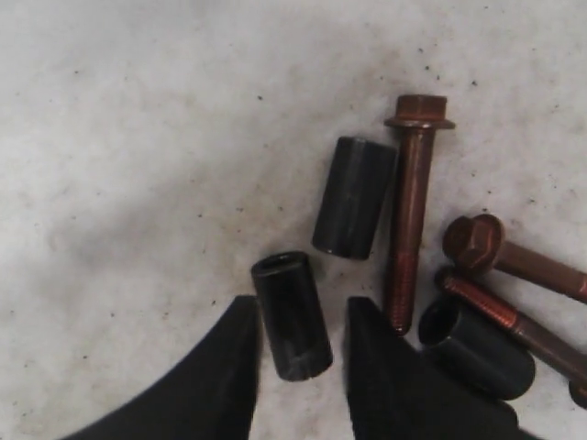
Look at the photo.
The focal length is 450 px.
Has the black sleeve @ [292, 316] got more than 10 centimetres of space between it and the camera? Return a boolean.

True

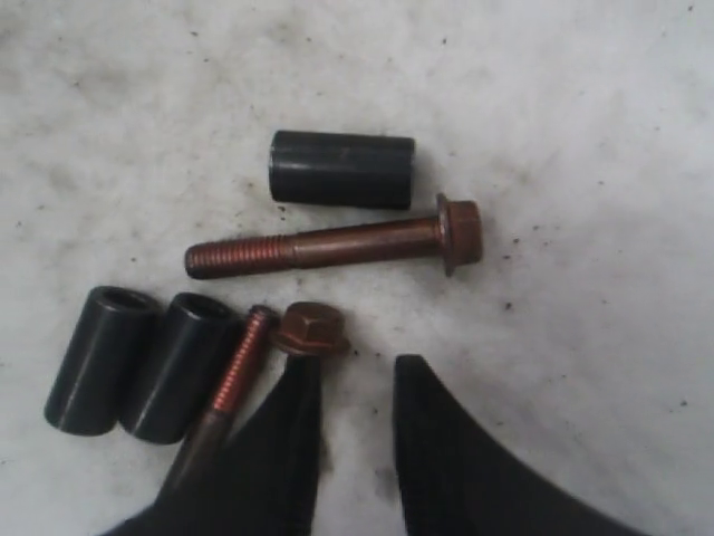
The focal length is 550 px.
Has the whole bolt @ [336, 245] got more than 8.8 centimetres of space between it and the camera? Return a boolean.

True

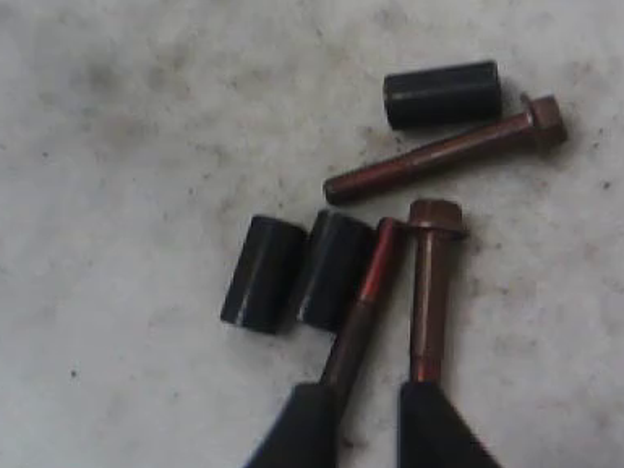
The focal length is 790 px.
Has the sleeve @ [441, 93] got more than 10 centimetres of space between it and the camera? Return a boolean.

True

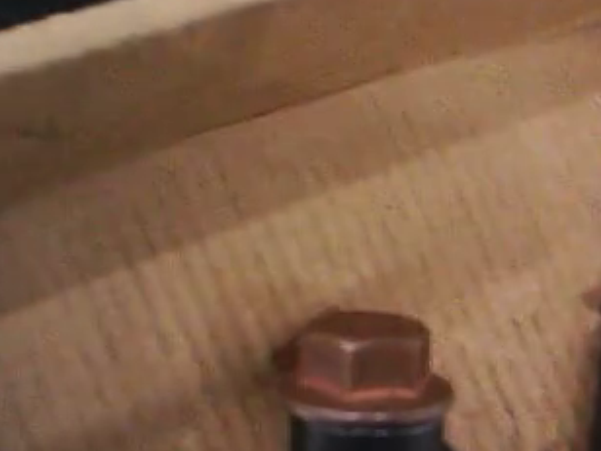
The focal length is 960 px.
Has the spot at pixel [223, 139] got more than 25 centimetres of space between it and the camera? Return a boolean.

False

